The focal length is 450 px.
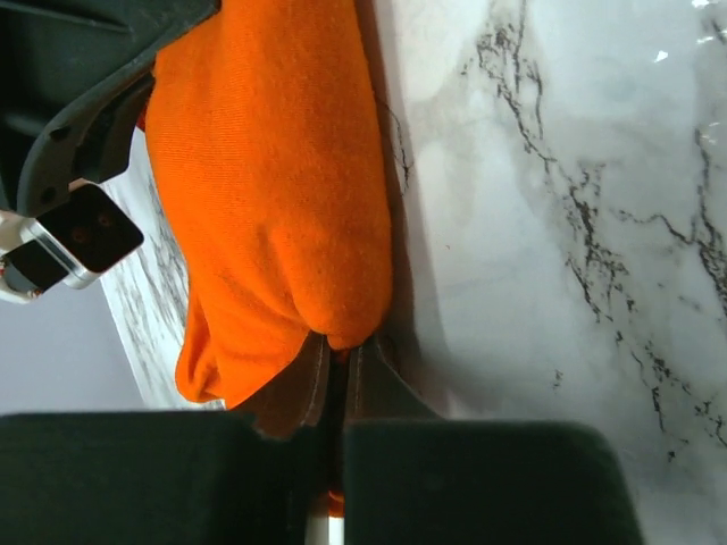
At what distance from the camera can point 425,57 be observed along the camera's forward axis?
0.355 feet

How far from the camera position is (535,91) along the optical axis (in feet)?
0.30

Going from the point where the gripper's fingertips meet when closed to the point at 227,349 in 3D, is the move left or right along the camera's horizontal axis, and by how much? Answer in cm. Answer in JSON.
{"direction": "left", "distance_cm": 4.3}

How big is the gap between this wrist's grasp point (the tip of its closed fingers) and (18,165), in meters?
0.14

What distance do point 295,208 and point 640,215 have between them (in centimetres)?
7.8

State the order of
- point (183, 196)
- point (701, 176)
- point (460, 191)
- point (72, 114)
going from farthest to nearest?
point (72, 114) → point (183, 196) → point (460, 191) → point (701, 176)

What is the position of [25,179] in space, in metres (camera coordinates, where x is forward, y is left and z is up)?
(0.163, 0.126, 0.036)

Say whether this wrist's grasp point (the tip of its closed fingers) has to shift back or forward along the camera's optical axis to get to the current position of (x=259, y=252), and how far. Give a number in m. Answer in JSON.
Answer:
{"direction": "back", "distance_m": 0.024}

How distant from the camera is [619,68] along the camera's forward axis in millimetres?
79

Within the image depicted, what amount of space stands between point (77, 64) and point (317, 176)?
0.10 meters

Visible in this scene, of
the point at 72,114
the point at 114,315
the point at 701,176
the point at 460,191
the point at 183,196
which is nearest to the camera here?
the point at 701,176

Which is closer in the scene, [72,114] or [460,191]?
[460,191]

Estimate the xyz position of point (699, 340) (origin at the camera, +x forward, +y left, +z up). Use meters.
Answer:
(0.082, -0.062, -0.012)

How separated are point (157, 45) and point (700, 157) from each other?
14.6cm

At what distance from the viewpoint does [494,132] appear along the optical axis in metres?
0.10

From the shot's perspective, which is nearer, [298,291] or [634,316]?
[634,316]

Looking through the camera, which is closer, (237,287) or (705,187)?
(705,187)

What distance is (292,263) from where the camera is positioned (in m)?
0.12

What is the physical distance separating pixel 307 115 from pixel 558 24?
0.06m

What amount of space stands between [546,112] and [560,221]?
0.02 metres

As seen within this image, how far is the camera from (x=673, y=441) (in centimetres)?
9.2

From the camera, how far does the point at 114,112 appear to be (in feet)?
0.58

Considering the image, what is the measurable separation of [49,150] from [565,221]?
175 mm

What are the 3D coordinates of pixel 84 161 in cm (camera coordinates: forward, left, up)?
(19.7, 12.6, 5.2)

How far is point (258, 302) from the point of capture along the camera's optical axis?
13.9cm

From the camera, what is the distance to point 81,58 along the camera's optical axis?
145 millimetres

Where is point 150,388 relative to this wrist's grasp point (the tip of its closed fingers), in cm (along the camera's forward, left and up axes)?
(38.0, 25.2, -11.4)
